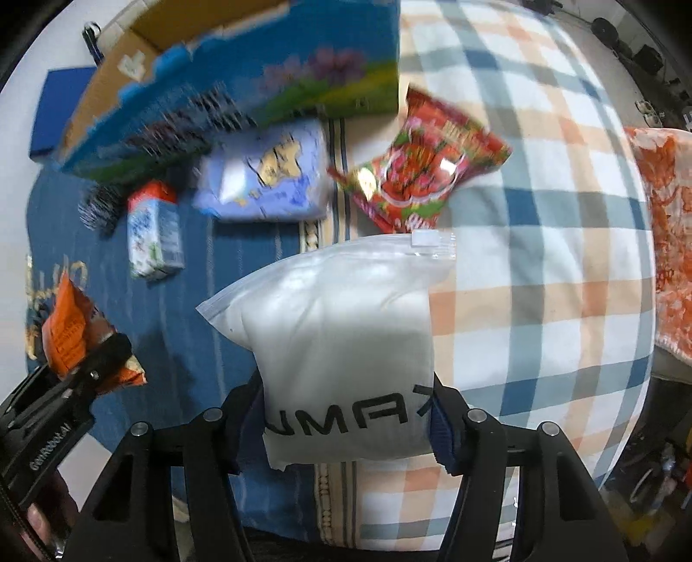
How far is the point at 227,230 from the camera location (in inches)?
8.86

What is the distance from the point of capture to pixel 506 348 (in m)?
0.184

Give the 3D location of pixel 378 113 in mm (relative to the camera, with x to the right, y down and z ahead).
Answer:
(31, -154, 189)

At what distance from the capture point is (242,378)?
0.227m

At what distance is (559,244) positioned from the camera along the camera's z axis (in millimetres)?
169

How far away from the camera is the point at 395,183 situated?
17.8cm

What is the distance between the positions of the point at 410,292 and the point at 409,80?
0.751 feet

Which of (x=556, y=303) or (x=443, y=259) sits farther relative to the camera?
(x=556, y=303)

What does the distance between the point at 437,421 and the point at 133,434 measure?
9.8 cm

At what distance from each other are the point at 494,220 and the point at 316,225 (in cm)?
14.4

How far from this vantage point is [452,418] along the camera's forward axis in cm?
7.2

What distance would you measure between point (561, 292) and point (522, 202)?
0.275ft

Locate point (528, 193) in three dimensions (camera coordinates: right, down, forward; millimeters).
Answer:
(157, -84, 172)

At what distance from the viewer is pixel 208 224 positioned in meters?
0.229

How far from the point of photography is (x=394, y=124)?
191mm

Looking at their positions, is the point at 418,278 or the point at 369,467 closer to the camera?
the point at 418,278

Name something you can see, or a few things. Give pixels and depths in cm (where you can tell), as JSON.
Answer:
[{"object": "orange-patterned cloth", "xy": [666, 237]}, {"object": "blue tissue pack", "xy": [268, 181]}, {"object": "red snack bag", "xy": [423, 173]}, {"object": "plaid sheet", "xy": [540, 259], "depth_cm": 17.4}]

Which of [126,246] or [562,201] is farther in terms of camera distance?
[126,246]
